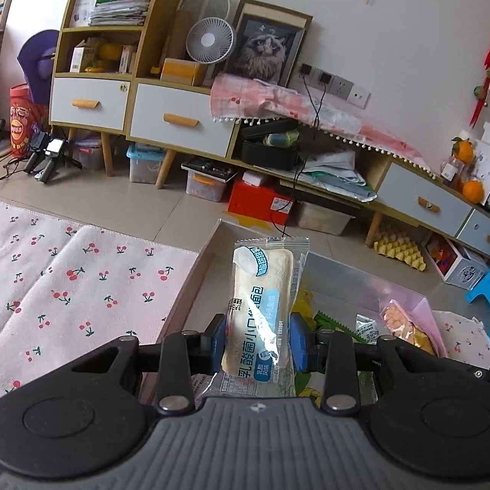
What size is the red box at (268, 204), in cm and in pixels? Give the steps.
True size ~ 21.8 cm
Opposite edges: (231, 194), (290, 210)
Size in pixels = sqrt((290 - 231)**2 + (210 - 194)**2) = 61 px
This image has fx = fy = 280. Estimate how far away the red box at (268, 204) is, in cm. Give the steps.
Distance = focal length * true size / size in pixels = 280 * 21.8 / 61 = 100.1 cm
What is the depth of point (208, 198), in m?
1.036
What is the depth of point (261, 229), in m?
0.983
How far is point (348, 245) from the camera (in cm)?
108.4
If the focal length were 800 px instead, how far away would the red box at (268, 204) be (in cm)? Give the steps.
Distance = focal length * true size / size in pixels = 800 * 21.8 / 61 = 285.9 cm
